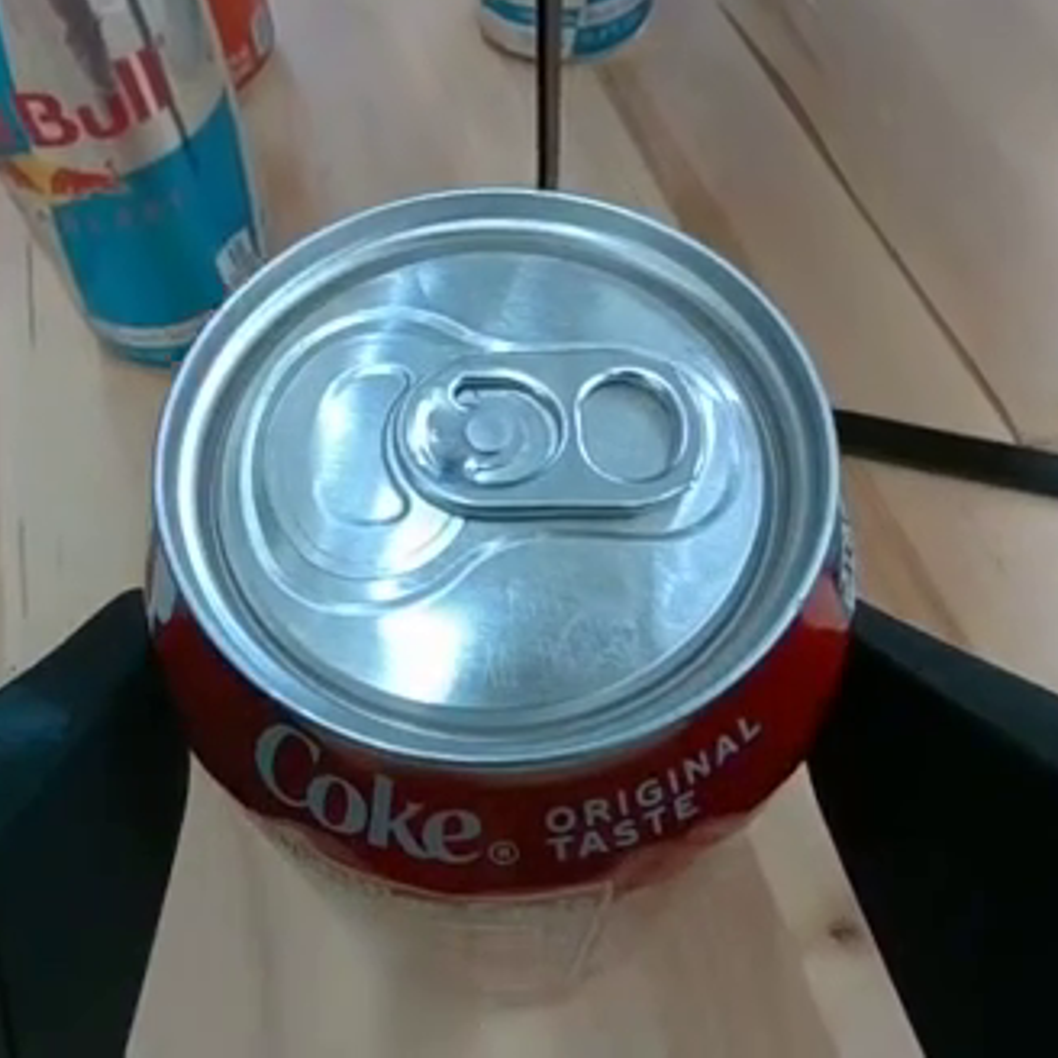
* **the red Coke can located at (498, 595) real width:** 6 cm
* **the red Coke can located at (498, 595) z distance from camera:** 8 cm
